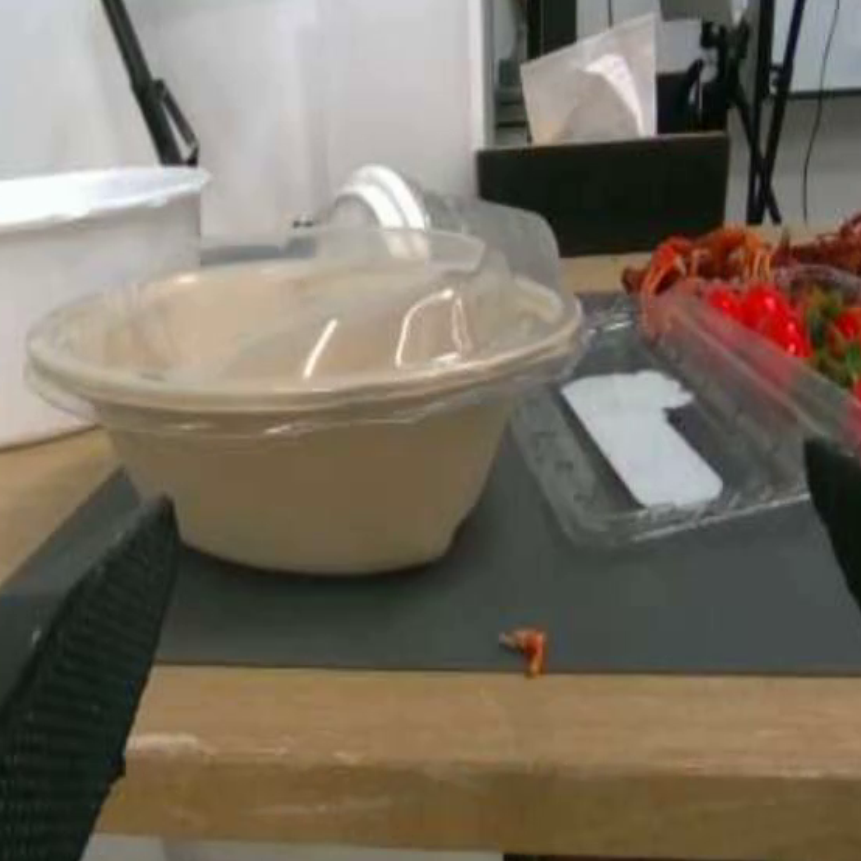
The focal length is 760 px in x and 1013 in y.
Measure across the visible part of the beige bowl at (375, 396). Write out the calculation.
Actual size: about 14.9 cm
Edges: (124, 463), (579, 342)
Size in pixels = sqrt((579 - 124)^2 + (463 - 342)^2) = 471 px
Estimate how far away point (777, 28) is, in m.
2.27
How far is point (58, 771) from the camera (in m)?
0.08
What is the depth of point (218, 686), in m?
0.22
